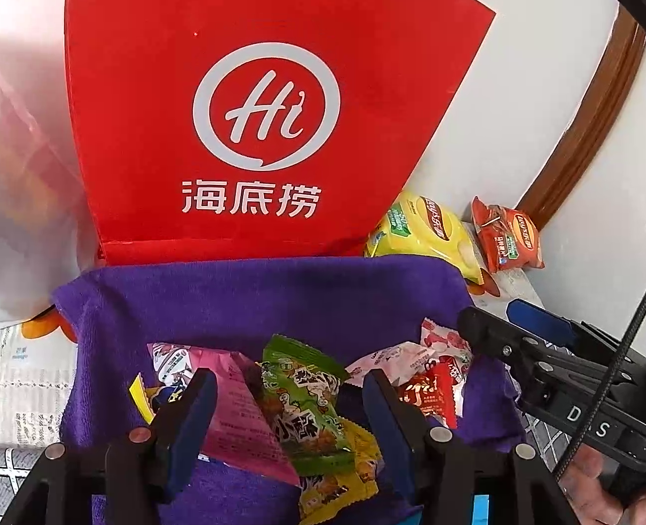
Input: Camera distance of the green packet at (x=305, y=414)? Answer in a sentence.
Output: Relative to the camera, the green packet at (x=305, y=414) sits at a depth of 0.146 m.
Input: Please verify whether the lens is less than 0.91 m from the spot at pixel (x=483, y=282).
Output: yes
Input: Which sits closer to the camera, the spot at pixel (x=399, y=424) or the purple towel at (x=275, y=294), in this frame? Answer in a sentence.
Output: Between the spot at pixel (x=399, y=424) and the purple towel at (x=275, y=294), the one closer to the camera is the spot at pixel (x=399, y=424).
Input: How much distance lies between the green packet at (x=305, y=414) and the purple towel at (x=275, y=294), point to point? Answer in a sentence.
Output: The distance separating the green packet at (x=305, y=414) and the purple towel at (x=275, y=294) is roughly 0.118 m.
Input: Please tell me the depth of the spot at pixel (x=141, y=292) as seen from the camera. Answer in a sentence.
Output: The spot at pixel (x=141, y=292) appears at a camera distance of 0.194 m.
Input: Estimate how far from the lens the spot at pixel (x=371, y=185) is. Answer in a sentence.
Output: Relative to the camera, the spot at pixel (x=371, y=185) sits at a depth of 0.221 m.
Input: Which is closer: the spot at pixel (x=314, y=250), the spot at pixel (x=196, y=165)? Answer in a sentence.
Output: Between the spot at pixel (x=314, y=250) and the spot at pixel (x=196, y=165), the one more in the foreground is the spot at pixel (x=196, y=165).
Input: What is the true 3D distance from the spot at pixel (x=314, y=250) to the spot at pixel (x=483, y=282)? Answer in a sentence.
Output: The actual distance between the spot at pixel (x=314, y=250) and the spot at pixel (x=483, y=282) is close to 0.259 m.
